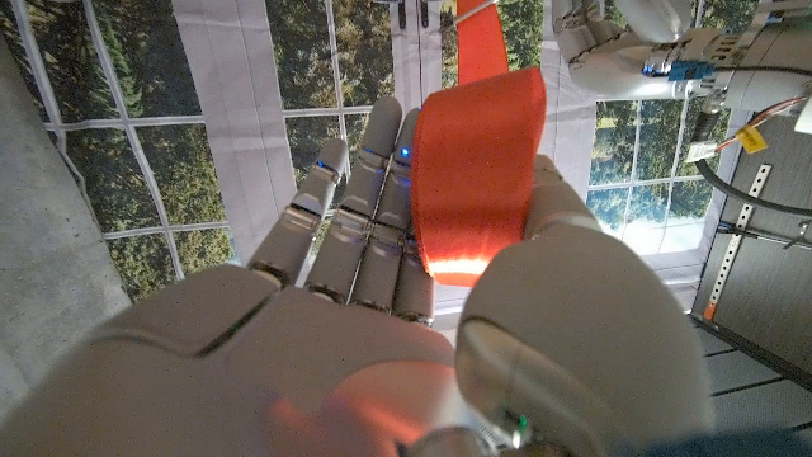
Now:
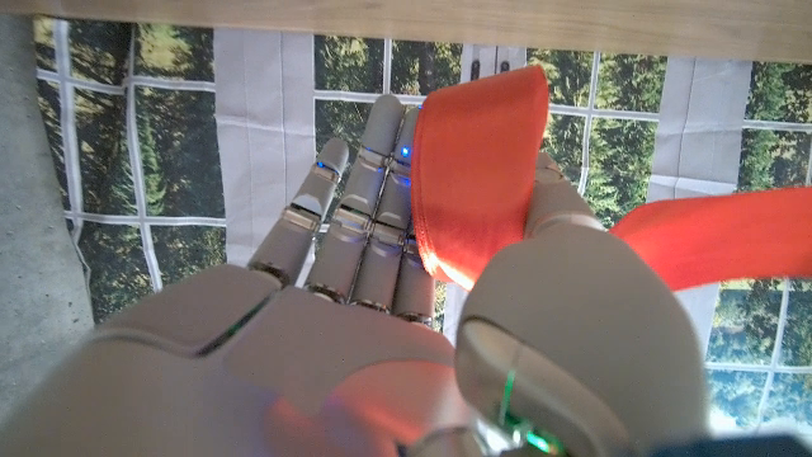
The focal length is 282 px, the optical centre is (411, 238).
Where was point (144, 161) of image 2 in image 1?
[114, 65]
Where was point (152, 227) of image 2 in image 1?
[137, 128]
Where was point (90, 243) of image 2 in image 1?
[80, 149]
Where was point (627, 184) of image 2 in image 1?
[525, 51]
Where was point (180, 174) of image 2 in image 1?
[153, 75]
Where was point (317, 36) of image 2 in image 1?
out of view
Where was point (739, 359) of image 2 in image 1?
[610, 181]
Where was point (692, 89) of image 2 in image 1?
out of view
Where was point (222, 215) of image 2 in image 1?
[199, 112]
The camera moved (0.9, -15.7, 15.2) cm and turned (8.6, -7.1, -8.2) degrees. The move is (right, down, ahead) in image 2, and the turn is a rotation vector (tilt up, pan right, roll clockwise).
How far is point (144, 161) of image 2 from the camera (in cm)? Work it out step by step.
In image 1: (114, 65)
Lens distortion: small, but non-square pixels can throw off triangulation
Depth ≈ 45.7 cm
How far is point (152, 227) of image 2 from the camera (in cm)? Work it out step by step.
In image 1: (137, 128)
Lens distortion: small, but non-square pixels can throw off triangulation
Depth ≈ 47.6 cm
